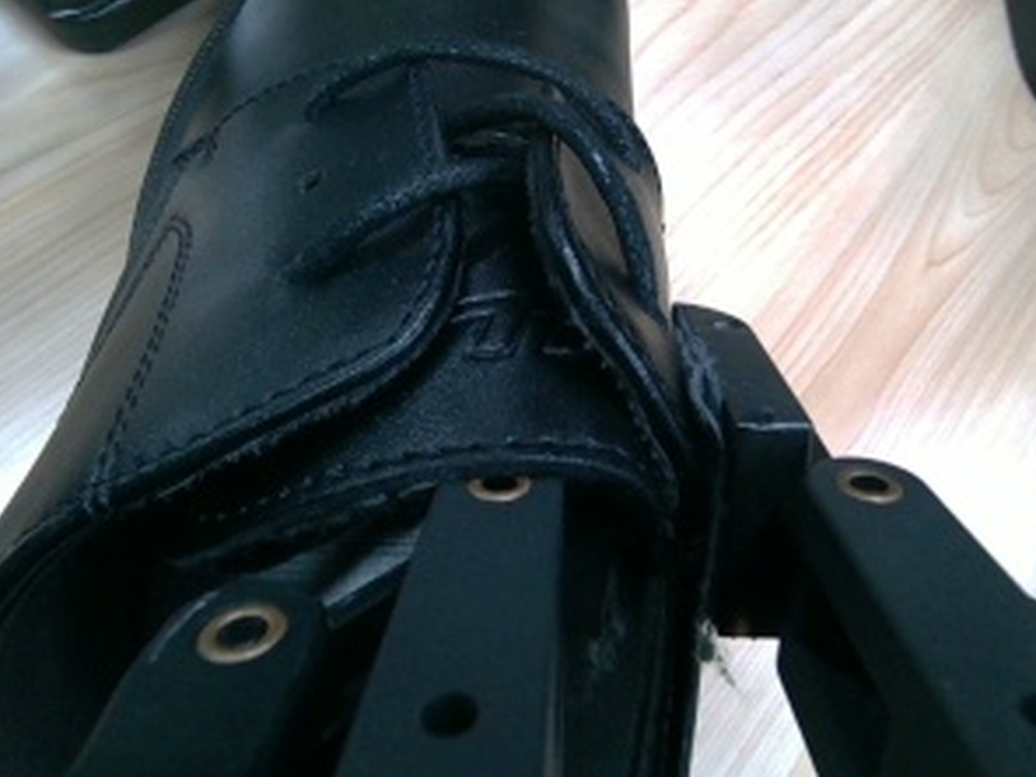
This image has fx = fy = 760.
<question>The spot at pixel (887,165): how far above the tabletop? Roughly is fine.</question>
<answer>about 0 mm</answer>
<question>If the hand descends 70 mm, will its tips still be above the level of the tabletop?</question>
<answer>yes</answer>
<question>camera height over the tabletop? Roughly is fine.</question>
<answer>about 202 mm</answer>
